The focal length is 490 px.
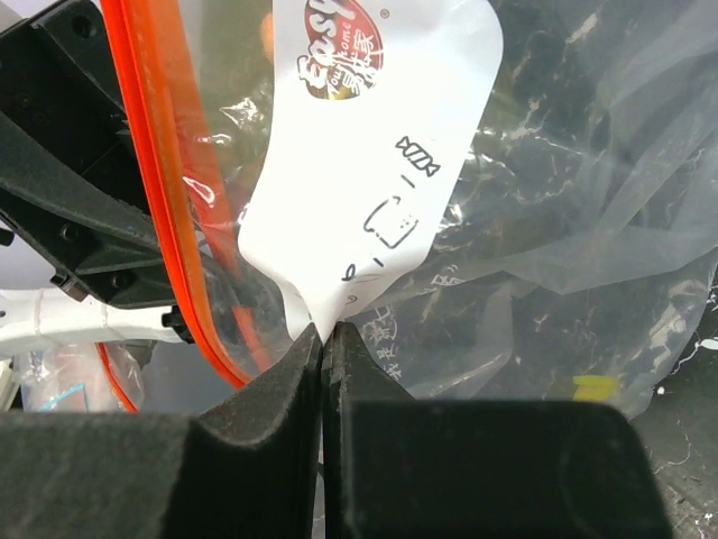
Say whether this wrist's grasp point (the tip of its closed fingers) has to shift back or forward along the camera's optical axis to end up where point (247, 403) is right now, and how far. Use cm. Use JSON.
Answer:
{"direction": "back", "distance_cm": 6.3}

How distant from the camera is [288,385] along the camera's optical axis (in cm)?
9.4

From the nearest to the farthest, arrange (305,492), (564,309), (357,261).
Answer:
(305,492)
(357,261)
(564,309)

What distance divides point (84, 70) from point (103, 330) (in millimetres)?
335

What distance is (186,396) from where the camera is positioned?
67.6 cm

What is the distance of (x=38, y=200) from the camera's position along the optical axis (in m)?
0.165

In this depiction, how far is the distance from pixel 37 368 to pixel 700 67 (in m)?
0.977

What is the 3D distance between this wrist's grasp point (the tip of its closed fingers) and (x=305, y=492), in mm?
58

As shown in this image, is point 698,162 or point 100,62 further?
point 698,162

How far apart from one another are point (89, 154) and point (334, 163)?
0.392 feet

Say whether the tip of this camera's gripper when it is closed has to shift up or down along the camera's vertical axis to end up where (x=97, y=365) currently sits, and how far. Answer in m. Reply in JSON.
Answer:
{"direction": "down", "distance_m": 0.137}

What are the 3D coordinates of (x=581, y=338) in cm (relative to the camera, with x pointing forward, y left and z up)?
(33.9, -15.5, -4.8)

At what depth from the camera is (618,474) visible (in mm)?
31

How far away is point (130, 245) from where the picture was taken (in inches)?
7.64

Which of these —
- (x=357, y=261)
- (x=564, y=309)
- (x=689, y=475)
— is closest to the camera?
(x=357, y=261)

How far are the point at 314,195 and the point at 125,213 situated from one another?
3.35 inches

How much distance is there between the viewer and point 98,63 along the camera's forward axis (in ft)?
0.600

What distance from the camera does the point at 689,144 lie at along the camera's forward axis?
1.029 ft

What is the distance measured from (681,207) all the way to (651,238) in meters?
0.026

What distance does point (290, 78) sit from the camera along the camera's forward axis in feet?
0.432

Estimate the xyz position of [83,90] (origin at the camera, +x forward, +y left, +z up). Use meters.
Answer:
(0.187, 0.107, 0.070)

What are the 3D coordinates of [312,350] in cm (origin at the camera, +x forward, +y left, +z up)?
(12.2, 1.2, -2.0)

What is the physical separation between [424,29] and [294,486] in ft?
0.392

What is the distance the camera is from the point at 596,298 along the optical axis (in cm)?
34.1

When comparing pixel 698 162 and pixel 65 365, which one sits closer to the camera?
pixel 698 162

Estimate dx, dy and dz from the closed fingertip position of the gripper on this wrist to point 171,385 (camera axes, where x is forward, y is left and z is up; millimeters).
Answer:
(560, 266, -152)

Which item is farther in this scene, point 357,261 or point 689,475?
point 689,475
